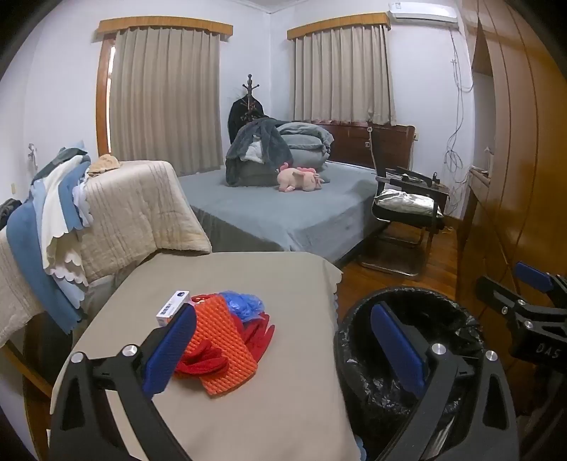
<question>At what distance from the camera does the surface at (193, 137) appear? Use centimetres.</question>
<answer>about 231 cm</answer>
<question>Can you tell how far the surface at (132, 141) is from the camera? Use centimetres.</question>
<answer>about 175 cm</answer>
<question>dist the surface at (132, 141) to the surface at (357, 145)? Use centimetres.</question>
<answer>about 262 cm</answer>
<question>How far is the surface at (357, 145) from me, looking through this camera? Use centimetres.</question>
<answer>about 237 cm</answer>
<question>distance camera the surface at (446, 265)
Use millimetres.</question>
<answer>about 1388 mm</answer>
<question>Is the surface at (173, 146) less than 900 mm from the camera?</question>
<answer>no</answer>
